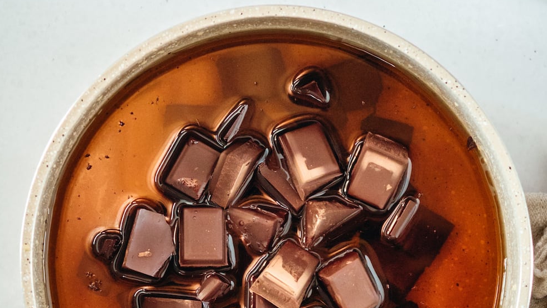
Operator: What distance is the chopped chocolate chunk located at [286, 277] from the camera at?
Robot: Roughly 37.8 centimetres.
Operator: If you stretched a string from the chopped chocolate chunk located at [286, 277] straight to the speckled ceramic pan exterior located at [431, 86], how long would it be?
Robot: Roughly 8.6 centimetres.
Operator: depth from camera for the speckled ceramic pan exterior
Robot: Roughly 37.4 centimetres.
